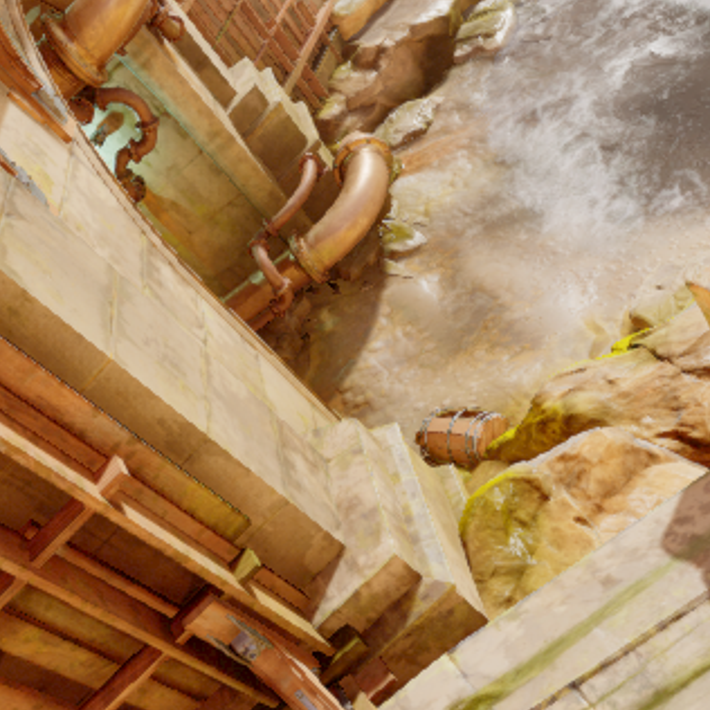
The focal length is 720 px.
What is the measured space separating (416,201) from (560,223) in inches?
80.6

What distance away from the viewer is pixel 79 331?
270cm

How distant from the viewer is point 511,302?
823 cm

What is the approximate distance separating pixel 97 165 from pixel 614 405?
12.3 ft

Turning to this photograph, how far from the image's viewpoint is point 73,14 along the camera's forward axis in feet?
20.4

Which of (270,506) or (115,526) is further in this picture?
(270,506)

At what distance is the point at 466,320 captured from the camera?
8407 millimetres

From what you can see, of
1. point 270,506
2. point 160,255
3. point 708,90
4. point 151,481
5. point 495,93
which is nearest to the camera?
point 151,481

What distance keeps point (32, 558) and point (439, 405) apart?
5.43m

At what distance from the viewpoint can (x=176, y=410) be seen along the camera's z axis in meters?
3.05

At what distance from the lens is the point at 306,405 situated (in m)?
5.35

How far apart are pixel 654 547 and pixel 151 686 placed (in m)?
2.61

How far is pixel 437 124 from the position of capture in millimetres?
11216

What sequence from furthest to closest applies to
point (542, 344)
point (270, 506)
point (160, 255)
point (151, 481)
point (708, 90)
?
point (708, 90)
point (542, 344)
point (160, 255)
point (270, 506)
point (151, 481)

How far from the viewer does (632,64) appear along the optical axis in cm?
1047

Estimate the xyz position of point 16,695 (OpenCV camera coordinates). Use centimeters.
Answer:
(-164, 166, 309)

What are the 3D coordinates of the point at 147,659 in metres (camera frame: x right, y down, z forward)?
(-1.00, 1.48, 3.21)

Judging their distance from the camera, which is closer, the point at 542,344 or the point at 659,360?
the point at 659,360

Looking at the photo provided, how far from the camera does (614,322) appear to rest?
7404mm

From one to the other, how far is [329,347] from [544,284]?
2.47 metres

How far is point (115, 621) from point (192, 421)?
95 cm

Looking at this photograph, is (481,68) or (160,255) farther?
(481,68)

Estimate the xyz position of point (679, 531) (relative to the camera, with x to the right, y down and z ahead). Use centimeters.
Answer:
(152, 88, 380)
